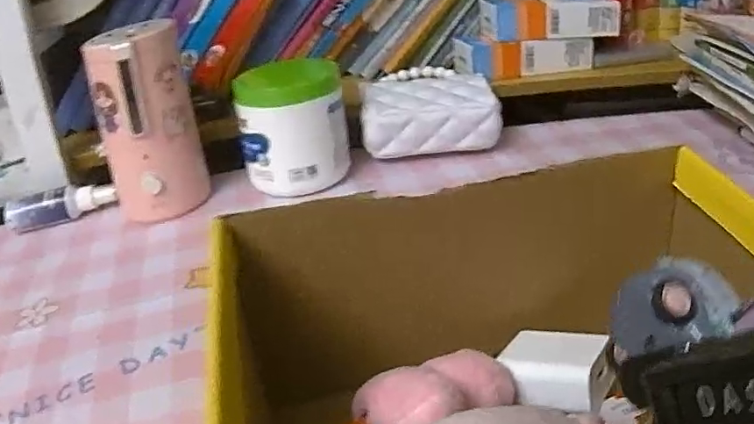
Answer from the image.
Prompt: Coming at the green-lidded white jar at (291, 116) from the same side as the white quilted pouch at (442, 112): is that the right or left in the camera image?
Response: right

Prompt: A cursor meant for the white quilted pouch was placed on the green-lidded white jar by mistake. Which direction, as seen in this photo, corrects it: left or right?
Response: right

